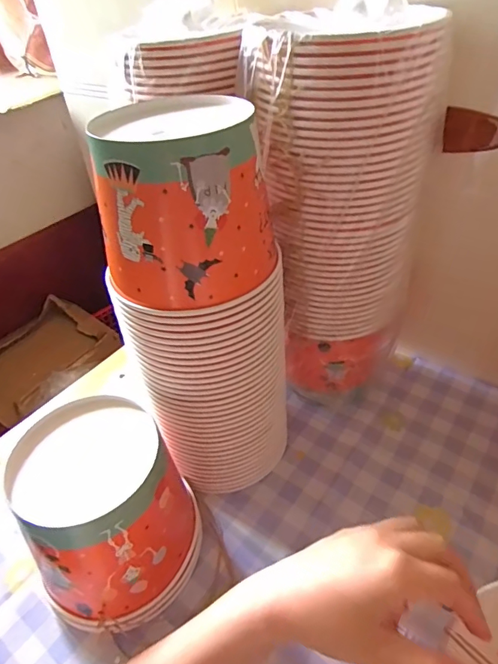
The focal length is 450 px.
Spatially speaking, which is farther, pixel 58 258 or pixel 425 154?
pixel 58 258

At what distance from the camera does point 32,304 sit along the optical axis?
1.13 meters

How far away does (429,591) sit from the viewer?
267 millimetres

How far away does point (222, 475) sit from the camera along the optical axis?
0.52 meters

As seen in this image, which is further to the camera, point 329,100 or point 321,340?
point 321,340

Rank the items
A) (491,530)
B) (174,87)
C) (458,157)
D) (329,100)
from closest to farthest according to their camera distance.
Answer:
1. (329,100)
2. (174,87)
3. (491,530)
4. (458,157)

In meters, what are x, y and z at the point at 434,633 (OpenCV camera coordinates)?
(0.117, 0.189, 0.303)

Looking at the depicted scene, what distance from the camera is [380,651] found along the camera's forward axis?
0.853 ft

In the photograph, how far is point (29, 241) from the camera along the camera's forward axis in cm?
98.1

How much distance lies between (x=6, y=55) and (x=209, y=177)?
5.107 feet

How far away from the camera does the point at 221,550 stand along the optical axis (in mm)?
483

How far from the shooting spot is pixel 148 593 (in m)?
0.42

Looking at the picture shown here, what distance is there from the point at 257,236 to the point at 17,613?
42.4cm

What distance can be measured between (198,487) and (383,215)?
0.35 metres

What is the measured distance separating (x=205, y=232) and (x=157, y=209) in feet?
0.13

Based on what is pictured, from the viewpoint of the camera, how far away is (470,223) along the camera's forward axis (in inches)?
40.54

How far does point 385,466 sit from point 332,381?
0.11m

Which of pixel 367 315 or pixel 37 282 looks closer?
pixel 367 315

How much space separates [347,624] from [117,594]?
0.739 feet

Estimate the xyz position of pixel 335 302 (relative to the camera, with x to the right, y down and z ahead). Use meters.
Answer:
(0.091, -0.032, 0.481)

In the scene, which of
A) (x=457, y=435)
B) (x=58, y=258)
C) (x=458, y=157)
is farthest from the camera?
(x=58, y=258)

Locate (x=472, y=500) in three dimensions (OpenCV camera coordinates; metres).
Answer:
(0.240, 0.180, 0.509)

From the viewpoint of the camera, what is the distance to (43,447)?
41.5 centimetres
